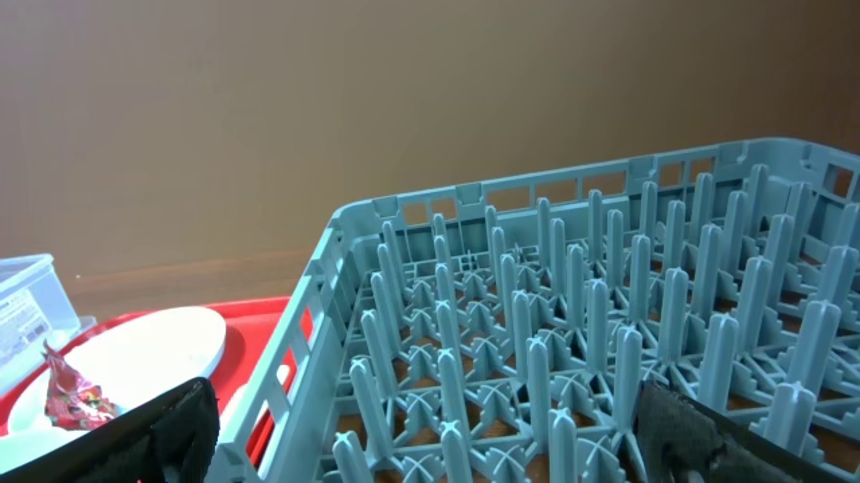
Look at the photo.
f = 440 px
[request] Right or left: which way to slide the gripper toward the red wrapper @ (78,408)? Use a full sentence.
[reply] The side of the gripper that the red wrapper @ (78,408) is on is the left.
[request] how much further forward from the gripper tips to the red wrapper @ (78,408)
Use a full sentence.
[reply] Looking down the gripper's axis, the fingertips are behind the red wrapper @ (78,408) by 18.8 cm.
